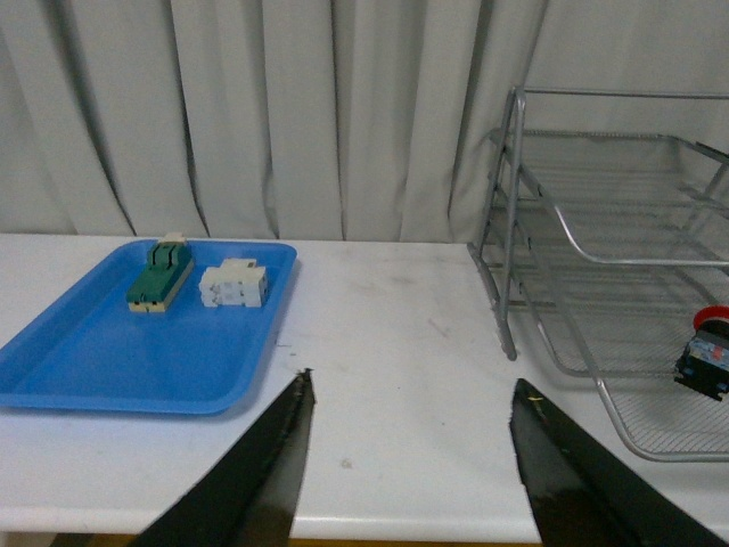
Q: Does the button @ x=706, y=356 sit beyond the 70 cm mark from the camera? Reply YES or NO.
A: NO
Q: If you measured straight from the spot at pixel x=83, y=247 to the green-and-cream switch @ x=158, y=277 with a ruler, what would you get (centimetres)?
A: The distance is about 23.4 cm.
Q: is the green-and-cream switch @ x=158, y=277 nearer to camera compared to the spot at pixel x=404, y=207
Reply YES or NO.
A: YES
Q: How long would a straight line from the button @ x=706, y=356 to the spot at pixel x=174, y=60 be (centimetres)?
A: They're about 66.5 cm apart.
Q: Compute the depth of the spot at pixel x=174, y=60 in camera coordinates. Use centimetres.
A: Roughly 59.6 cm.
